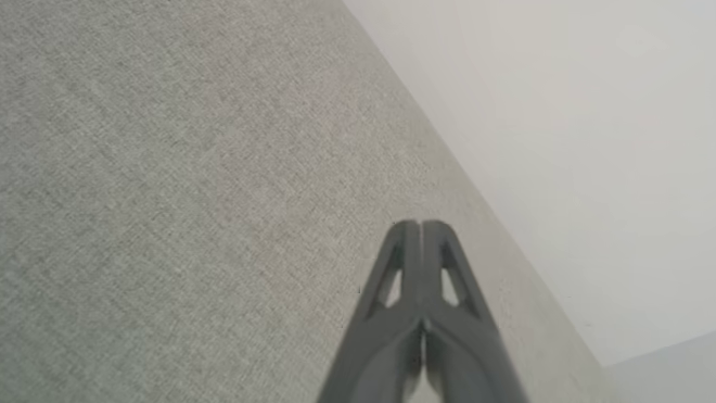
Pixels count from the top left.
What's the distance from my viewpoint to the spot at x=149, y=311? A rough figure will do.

It's about 8 inches away.

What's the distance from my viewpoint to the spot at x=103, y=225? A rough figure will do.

It's about 8 inches away.

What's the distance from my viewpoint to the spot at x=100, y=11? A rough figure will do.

It's about 9 inches away.

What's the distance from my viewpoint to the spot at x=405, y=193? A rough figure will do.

It's about 14 inches away.

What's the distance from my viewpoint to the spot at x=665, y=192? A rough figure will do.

It's about 26 inches away.

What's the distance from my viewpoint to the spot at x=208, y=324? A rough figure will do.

It's about 8 inches away.

